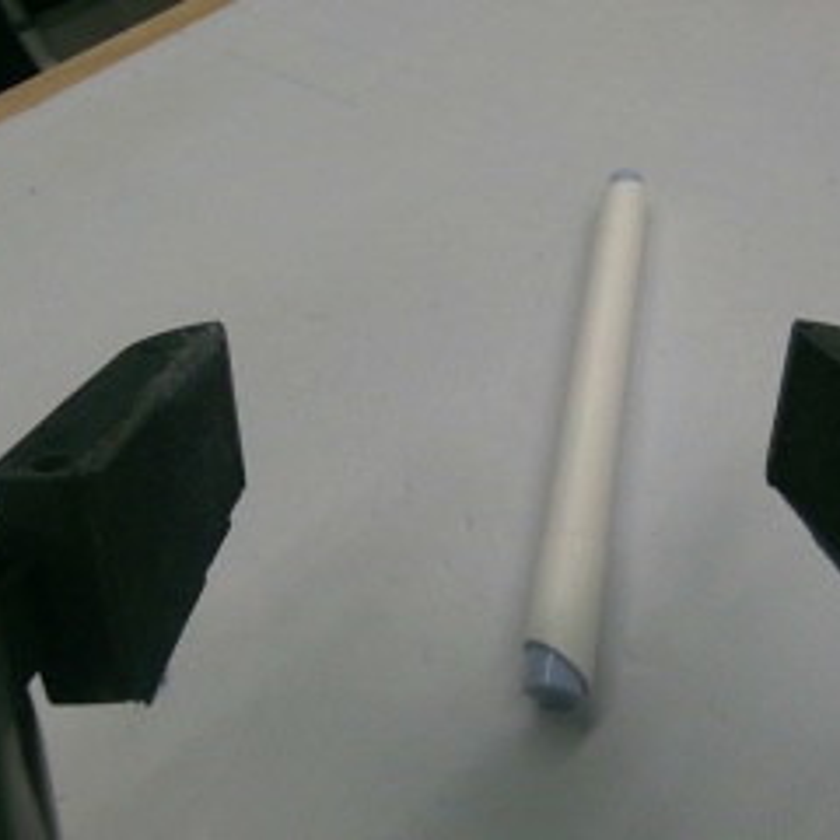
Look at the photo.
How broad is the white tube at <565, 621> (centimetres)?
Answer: 1.3 cm
